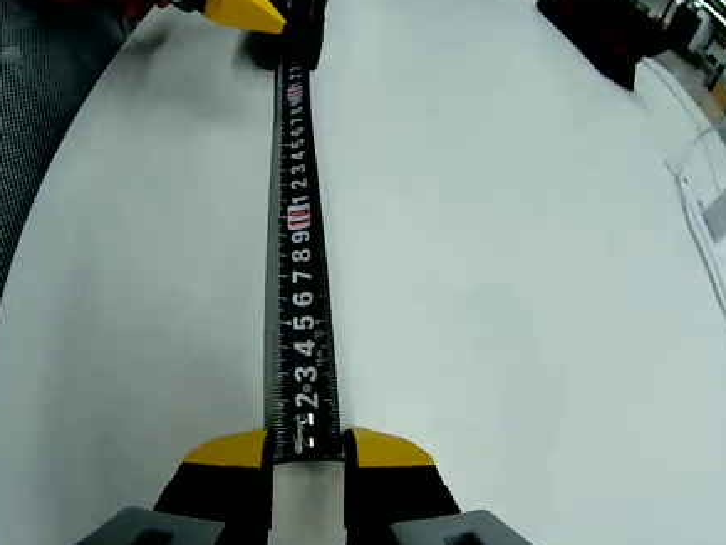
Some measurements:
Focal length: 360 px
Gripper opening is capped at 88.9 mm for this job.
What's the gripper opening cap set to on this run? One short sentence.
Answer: The gripper opening is capped at 88.9 mm.
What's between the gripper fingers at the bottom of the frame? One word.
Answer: Tape
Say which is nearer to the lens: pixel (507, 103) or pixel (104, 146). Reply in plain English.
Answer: Checking pixel (507, 103) against pixel (104, 146), the one with less depth is pixel (104, 146).
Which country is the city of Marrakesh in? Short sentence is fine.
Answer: Marrakesh is in Morocco.
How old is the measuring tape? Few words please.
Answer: Can't tell from a photo.
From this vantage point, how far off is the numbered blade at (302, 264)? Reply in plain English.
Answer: In camera coordinates, the numbered blade at (302, 264) has a depth of 144 mm.
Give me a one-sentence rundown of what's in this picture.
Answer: A wrist-style camera looks down over black and yellow gripper fingers at a black measuring tape with white numbers stretched across a white table.
